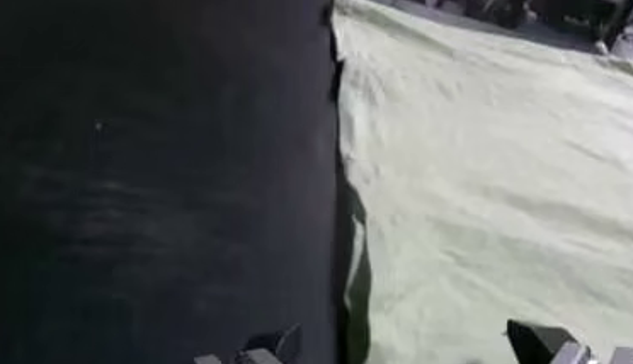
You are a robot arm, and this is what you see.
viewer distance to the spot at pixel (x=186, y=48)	41.7 cm
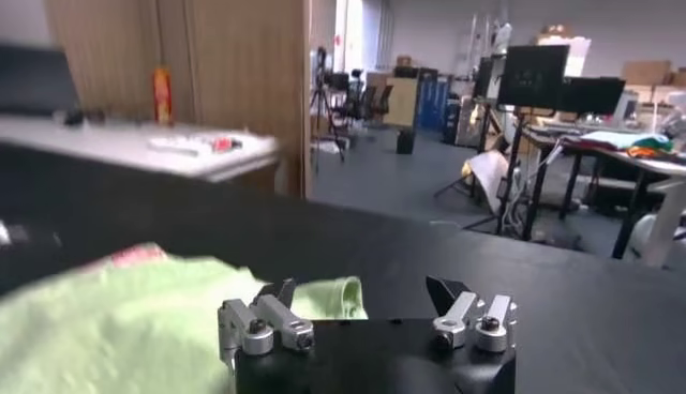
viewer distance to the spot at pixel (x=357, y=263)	44.7 cm
